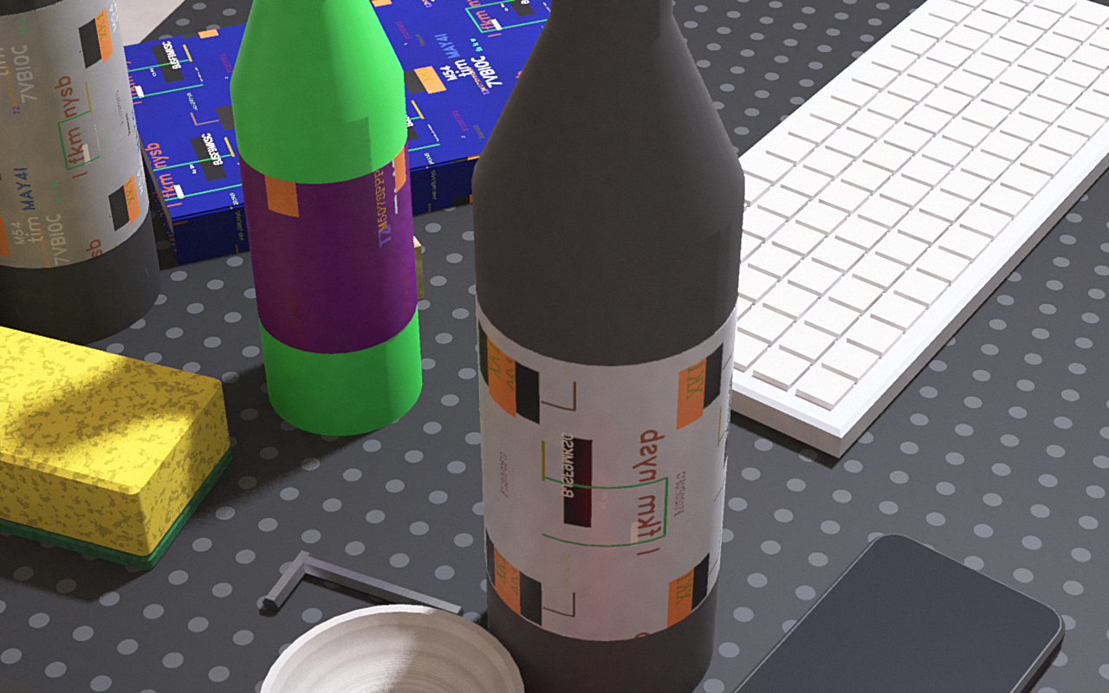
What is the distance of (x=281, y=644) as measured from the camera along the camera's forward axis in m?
0.65

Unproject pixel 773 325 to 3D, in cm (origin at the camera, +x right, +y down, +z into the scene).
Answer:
(8.6, -0.8, 76.1)

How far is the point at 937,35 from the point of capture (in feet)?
3.07

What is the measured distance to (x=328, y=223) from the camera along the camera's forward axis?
0.68m

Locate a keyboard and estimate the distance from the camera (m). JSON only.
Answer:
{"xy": [910, 203], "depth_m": 0.825}

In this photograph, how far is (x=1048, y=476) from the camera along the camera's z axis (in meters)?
0.72

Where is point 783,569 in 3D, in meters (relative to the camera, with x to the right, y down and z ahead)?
(0.080, 0.078, 0.681)

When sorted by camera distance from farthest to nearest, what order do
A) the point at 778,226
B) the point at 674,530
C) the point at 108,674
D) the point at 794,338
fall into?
1. the point at 778,226
2. the point at 794,338
3. the point at 108,674
4. the point at 674,530

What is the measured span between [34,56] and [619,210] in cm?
28.8

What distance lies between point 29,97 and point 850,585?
13.45 inches

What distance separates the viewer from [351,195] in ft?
2.20

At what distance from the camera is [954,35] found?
0.94 metres

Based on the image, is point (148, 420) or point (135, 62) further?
point (135, 62)

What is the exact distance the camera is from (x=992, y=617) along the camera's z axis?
65.1cm

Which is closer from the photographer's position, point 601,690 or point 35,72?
point 601,690

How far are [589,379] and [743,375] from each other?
21.5 cm

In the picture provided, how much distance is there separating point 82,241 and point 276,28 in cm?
15.7

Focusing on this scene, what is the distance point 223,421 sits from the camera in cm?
71.0
